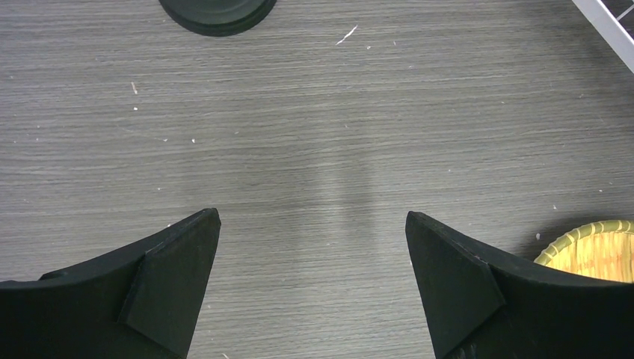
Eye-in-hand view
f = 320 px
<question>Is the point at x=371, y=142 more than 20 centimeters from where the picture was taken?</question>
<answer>Yes</answer>
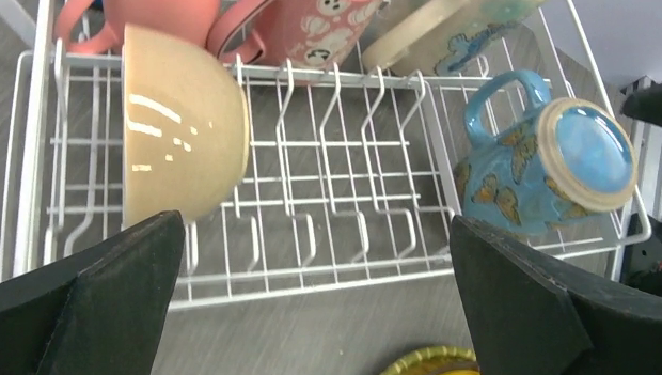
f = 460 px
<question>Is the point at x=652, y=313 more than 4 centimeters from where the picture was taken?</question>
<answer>Yes</answer>
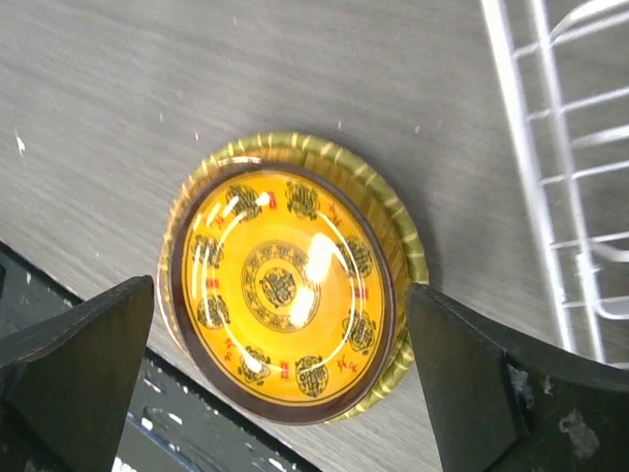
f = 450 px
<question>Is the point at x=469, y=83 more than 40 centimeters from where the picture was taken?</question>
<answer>No</answer>
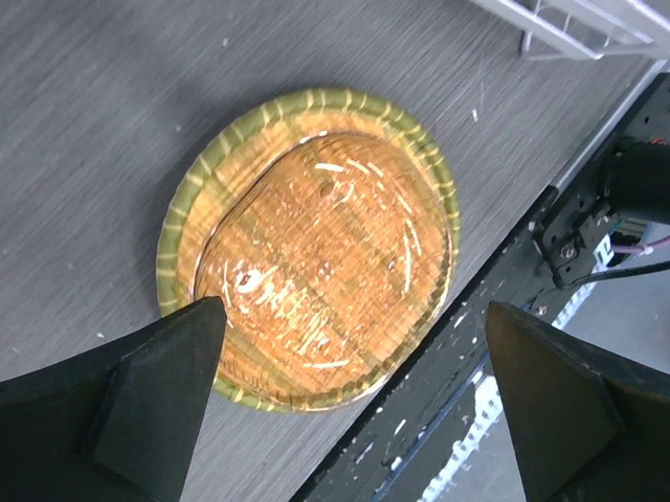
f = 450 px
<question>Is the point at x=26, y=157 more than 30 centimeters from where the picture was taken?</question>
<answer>No</answer>
